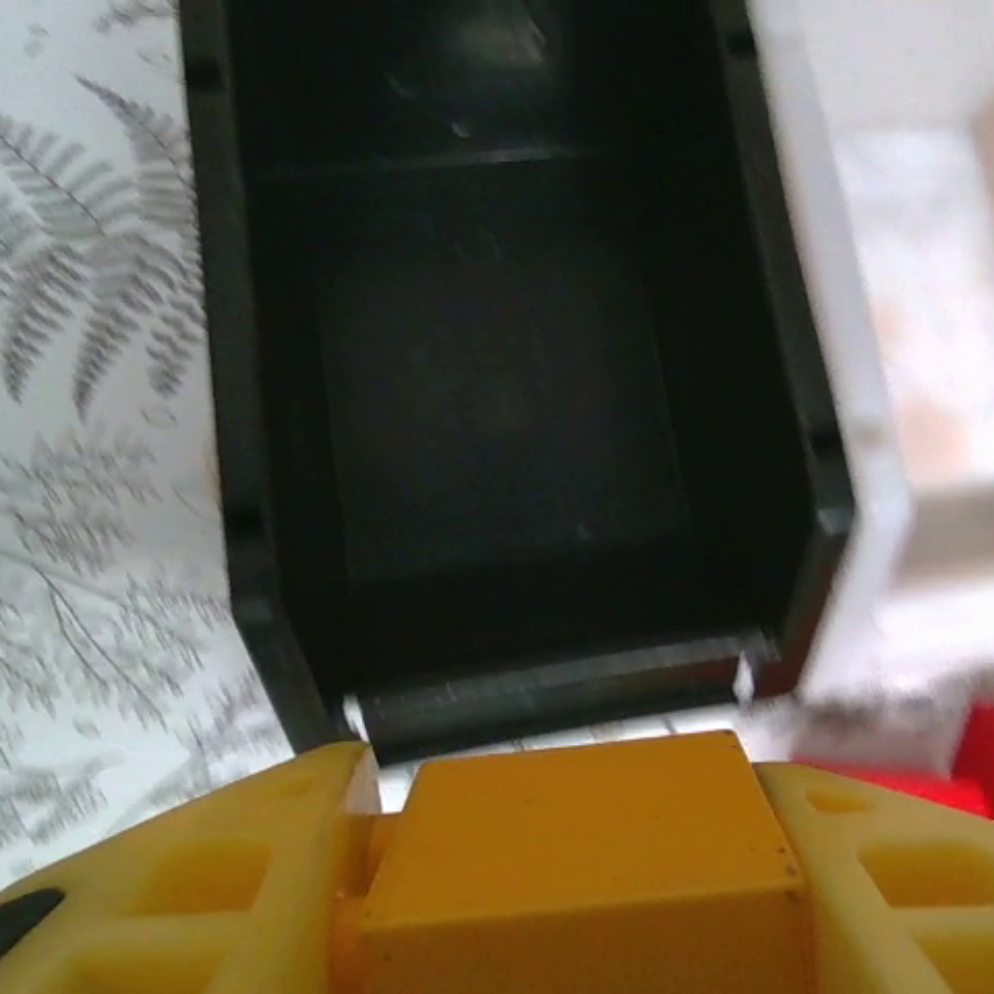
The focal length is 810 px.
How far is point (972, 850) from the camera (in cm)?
6.7
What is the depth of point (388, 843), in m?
0.07
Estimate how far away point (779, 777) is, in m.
0.08
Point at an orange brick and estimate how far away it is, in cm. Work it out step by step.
Position in the image: (585, 829)
Opposite edges: (377, 863), (798, 863)
Span in the image = 798 - 377 = 421 px
Real span ≈ 3.5 cm
Distance from the camera = focal length × real span / span in the image = 810 × 3.5 / 421 = 6.7 cm
